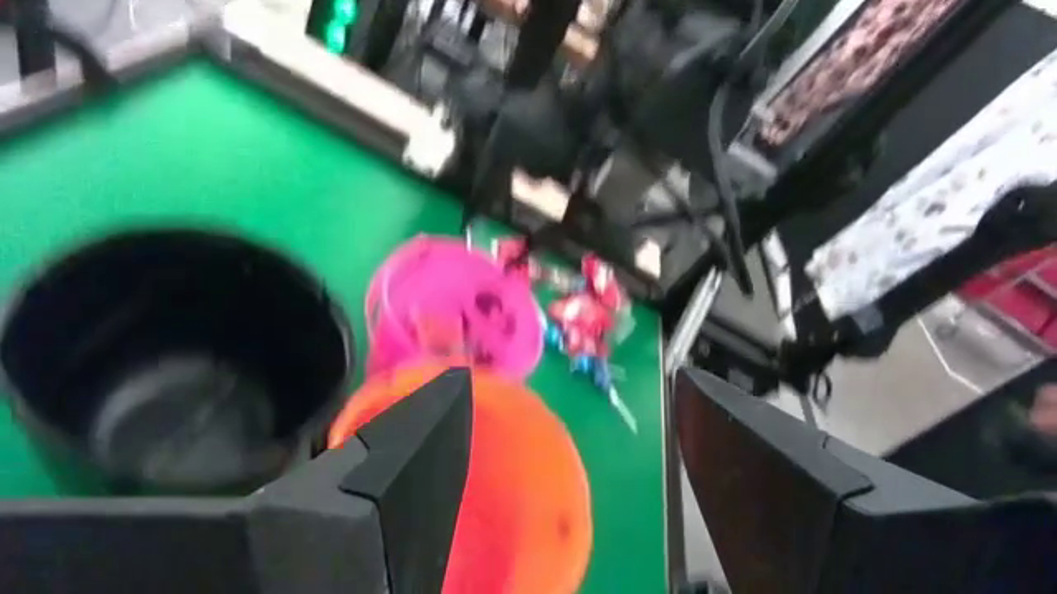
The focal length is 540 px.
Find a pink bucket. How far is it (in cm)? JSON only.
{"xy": [450, 307], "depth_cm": 53.8}
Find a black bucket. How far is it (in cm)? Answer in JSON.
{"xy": [177, 337], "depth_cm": 39.7}
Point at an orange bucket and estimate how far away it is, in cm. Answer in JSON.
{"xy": [522, 525], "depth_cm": 40.1}
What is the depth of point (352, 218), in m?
0.627
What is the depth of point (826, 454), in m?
0.069
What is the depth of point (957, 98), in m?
2.908
